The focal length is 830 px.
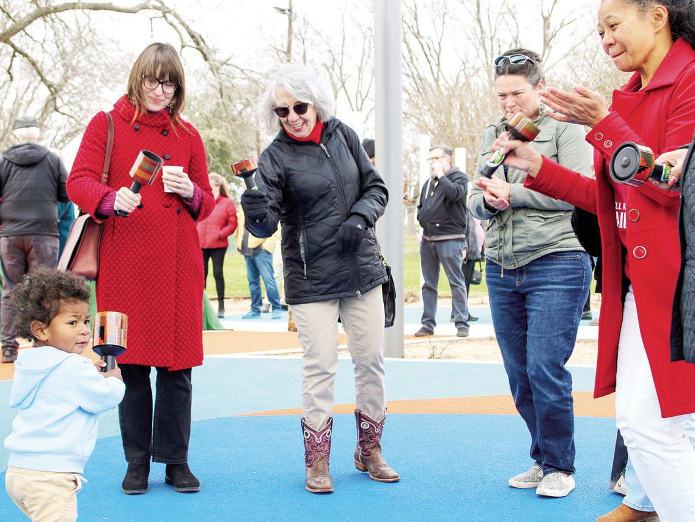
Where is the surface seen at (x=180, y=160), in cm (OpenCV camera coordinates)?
(-89, -53, 443)

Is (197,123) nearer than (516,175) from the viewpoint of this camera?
No

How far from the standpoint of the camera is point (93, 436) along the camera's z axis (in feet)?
11.0

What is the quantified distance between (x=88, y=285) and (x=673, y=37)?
2480 mm

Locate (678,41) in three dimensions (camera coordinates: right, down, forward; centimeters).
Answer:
(115, -76, 288)

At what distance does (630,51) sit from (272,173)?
77.2 inches

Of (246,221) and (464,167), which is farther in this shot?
(464,167)

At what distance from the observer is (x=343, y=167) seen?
4.43 meters

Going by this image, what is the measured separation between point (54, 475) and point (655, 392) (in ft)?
7.22

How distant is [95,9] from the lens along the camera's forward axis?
18221mm

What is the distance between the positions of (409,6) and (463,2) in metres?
1.92

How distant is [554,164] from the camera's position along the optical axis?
3.33m

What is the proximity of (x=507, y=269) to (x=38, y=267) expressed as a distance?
87.8 inches

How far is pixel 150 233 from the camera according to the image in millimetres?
4270

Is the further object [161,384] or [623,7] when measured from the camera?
[161,384]

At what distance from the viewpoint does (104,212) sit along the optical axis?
407 cm

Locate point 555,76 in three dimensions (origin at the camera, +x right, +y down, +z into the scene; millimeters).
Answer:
(5903, -5228, 23592)

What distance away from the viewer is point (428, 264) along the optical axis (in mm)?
10648

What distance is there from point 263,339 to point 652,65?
8.10 metres

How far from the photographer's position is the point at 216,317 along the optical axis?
11790 mm

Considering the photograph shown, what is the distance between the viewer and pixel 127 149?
14.0ft

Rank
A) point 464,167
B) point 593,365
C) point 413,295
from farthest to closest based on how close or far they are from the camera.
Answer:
1. point 413,295
2. point 464,167
3. point 593,365

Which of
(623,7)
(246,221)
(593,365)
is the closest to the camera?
(623,7)
